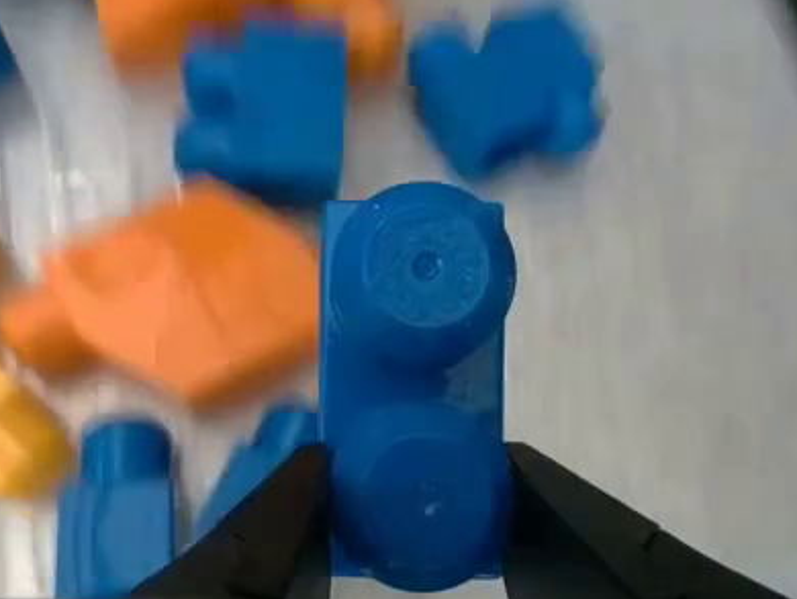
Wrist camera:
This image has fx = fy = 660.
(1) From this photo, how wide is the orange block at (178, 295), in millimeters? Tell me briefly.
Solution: I'd put it at 65 millimeters.
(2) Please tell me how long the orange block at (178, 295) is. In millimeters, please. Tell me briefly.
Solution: Looks like 91 millimeters.
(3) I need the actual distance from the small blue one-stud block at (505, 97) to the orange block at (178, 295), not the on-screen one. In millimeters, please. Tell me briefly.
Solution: Just about 141 millimeters.
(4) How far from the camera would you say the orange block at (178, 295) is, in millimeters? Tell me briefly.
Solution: 204 millimeters or so.
